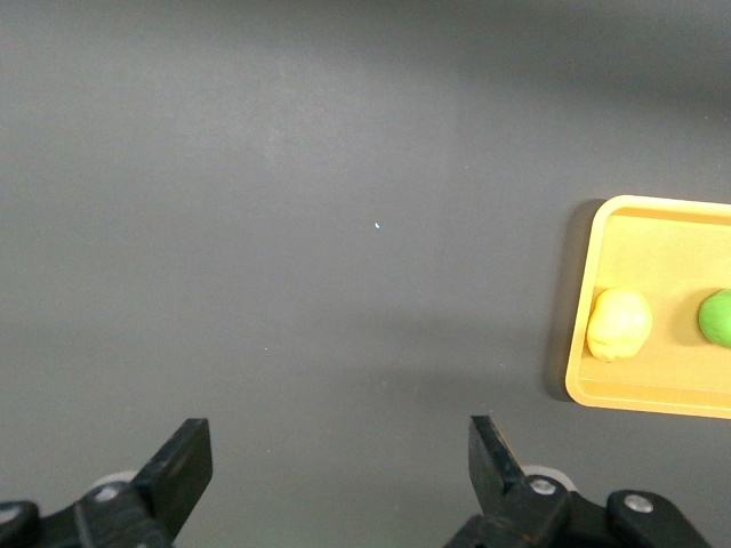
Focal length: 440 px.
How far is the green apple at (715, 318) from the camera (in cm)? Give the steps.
True span: about 6.0 cm
Edges: (715, 293), (715, 343)
Apparent span = 343 - 293 = 50 px
Distance from the camera = focal length * true span / apparent span = 440 * 6.0 / 50 = 52.8 cm
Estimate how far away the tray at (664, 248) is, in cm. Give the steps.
True span: about 26.3 cm
Edges: (647, 410), (666, 199)
Apparent span = sqrt((666 - 647)^2 + (410 - 199)^2) = 212 px
Distance from the camera = focal length * true span / apparent span = 440 * 26.3 / 212 = 54.6 cm
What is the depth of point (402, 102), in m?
0.52
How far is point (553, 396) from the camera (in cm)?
58.3
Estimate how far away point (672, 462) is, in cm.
59.7
